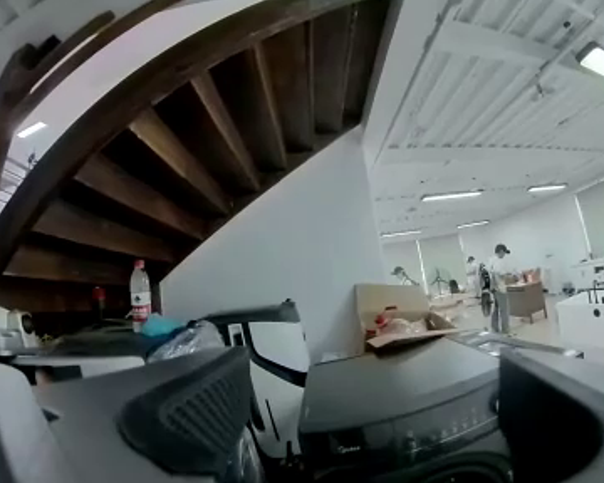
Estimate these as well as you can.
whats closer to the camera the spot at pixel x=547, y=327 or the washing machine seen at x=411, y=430 washing machine seen at x=411, y=430
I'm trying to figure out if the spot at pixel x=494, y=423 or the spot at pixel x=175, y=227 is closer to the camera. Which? spot at pixel x=494, y=423
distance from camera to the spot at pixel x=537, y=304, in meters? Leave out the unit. 3.35
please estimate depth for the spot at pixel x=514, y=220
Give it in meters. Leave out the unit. 4.34
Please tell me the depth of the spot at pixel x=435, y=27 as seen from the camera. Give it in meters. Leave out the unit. 0.94
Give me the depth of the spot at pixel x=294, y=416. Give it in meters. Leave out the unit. 1.24
